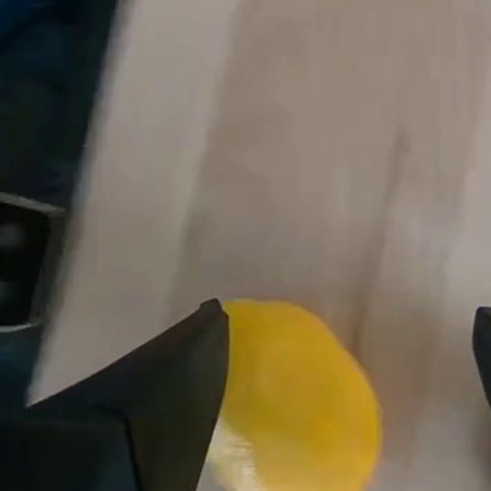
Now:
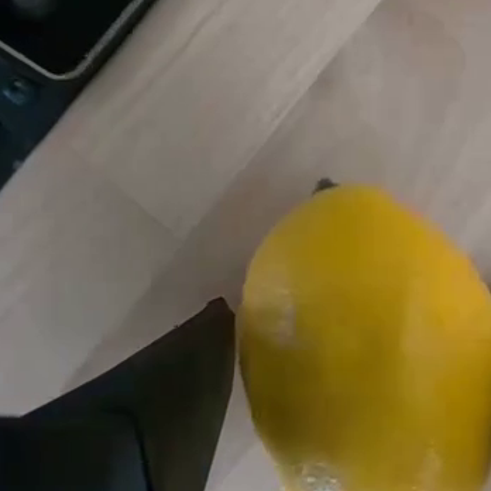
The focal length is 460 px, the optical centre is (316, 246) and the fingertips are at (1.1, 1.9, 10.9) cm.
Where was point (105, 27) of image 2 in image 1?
[35, 282]
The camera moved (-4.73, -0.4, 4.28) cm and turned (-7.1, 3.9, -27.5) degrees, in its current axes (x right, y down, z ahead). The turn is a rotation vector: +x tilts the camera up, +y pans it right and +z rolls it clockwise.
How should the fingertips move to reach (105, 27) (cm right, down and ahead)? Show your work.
Match in image 1: (35, 282)
Lens distortion: small
With the camera's turn undone = (35, 282) rotated by (7.1, -3.9, 27.5) degrees = (16, 77)
Parallax in x = 16 - 105 = -89 px
Pixels from centre = 16 - 316 = -300 px
Depth = (focal length · move right - pixels from centre · move ahead) / parallax = (460 · (-4.73) - (-300) · 4.28) / (-89) = (-2175.8 - (-1284)) / (-89) = -891.8 / (-89) = 10.0 cm
Right of the camera = (x - centre x) · depth / focal length = (105 - 316) · 10.0 / 460 = -4.6 cm
Down from the camera = (y - centre y) · depth / focal length = (27 - 246) · 10.0 / 460 = -4.8 cm
Offset = (right, down, depth) - fingertips = (-4.6, -4.8, 10.0) - (1.1, 1.9, 10.9) = (-5.7, -6.7, -0.9) cm
Between the fingers? no
